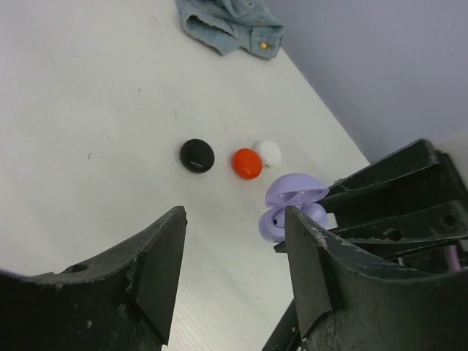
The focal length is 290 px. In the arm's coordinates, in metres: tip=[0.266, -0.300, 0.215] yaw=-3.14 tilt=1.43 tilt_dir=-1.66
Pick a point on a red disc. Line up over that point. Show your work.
Red disc: pixel (247, 166)
Going straight down, the gripper lands at: (138, 276)
Gap right in the picture ≈ 0.127 m
Gap up in the picture ≈ 0.164 m
Picture right, in the arm's axes = (cos(yaw), sin(yaw)) = (cos(-3.14), sin(-3.14)) = (-1.000, -0.002)
Picture up, in the arm's axes = (-sin(yaw), cos(yaw)) = (0.002, -1.000)
Move = gap right · picture right + gap up · picture up = 0.127 · (-1.000, -0.002) + 0.164 · (0.002, -1.000) = (-0.127, -0.164) m
New position = tip + move = (0.266, -0.300) + (-0.127, -0.164) = (0.139, -0.464) m
Length of the move = √((-0.127)² + (-0.164)²) = 0.207 m
Lined up before moving (within 0.02 m)? 0.207 ≥ 0.02, so no
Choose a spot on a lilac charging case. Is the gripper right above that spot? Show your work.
Lilac charging case: pixel (296, 189)
Going straight down, the gripper lands at: (138, 276)
Gap right in the picture ≈ 0.047 m
Gap up in the picture ≈ 0.025 m
Picture right, in the arm's axes = (cos(yaw), sin(yaw)) = (cos(-3.14), sin(-3.14)) = (-1.000, -0.002)
Picture up, in the arm's axes = (-sin(yaw), cos(yaw)) = (0.002, -1.000)
Move = gap right · picture right + gap up · picture up = 0.047 · (-1.000, -0.002) + 0.025 · (0.002, -1.000) = (-0.047, -0.025) m
New position = tip + move = (0.266, -0.300) + (-0.047, -0.025) = (0.219, -0.325) m
Length of the move = √((-0.047)² + (-0.025)²) = 0.053 m
Lined up (within 0.02 m)? 0.053 ≥ 0.02, so no
